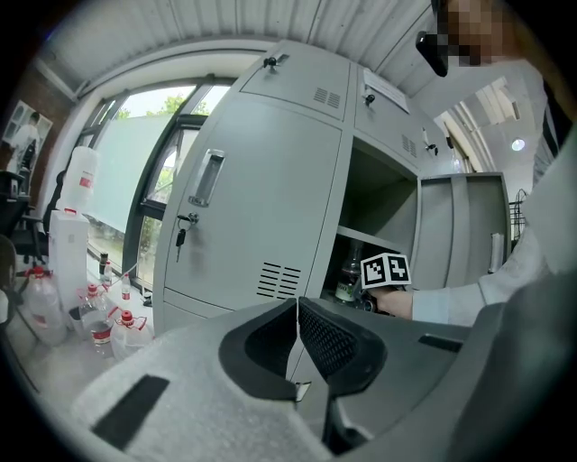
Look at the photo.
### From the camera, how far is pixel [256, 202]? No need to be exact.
The camera is 9 inches from pixel [256, 202].

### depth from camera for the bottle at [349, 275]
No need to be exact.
Depth: 14 inches.

